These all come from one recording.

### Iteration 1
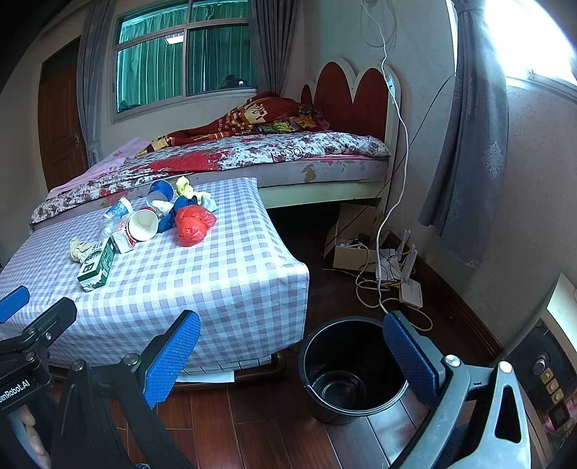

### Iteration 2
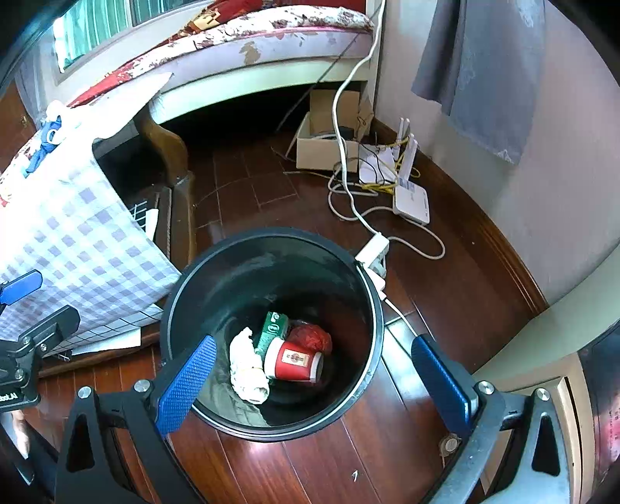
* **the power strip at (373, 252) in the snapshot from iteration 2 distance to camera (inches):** 19.0

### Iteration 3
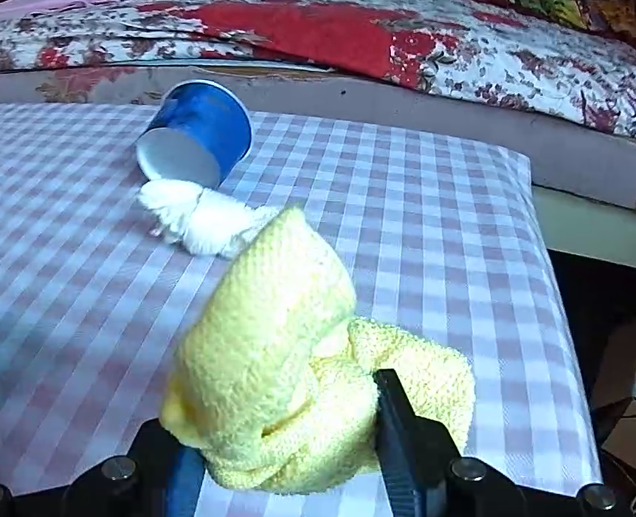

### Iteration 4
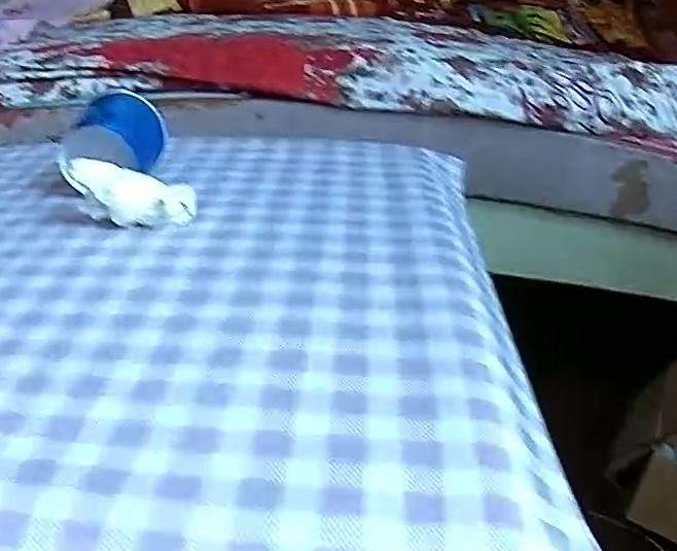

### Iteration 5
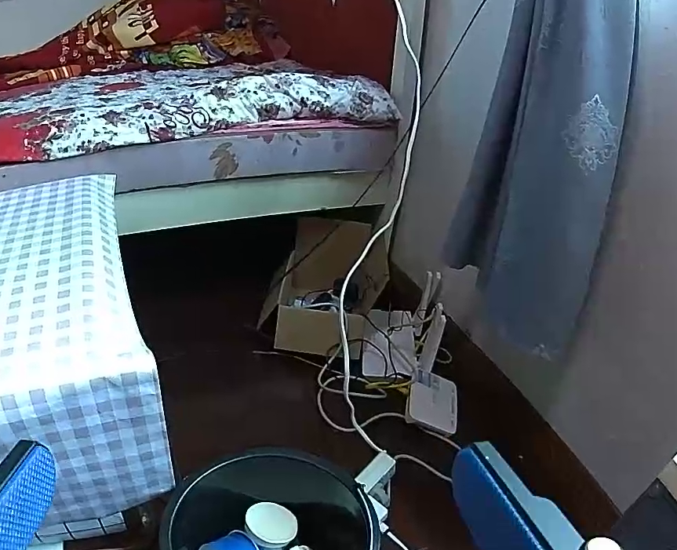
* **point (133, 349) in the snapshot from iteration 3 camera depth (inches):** 8.8
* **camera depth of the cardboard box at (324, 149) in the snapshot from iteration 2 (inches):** 26.3
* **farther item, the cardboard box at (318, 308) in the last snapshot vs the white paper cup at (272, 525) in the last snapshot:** cardboard box
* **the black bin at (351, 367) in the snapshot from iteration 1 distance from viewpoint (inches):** 22.3
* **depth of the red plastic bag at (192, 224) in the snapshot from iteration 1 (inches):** 15.3
